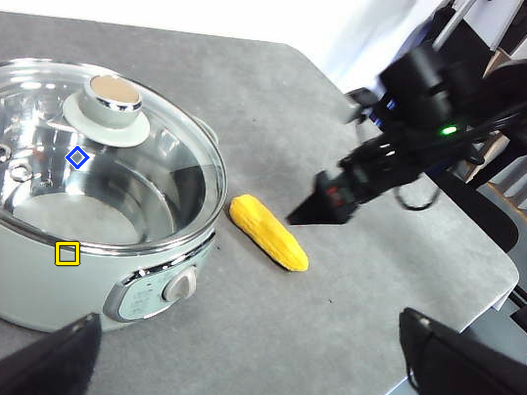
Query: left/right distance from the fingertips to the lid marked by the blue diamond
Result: 18 centimetres to the left
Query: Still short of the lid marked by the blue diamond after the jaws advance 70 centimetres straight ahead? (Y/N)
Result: N
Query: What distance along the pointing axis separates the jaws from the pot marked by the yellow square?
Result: Approximately 17 centimetres
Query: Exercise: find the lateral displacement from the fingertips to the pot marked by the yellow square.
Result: 13 centimetres to the left
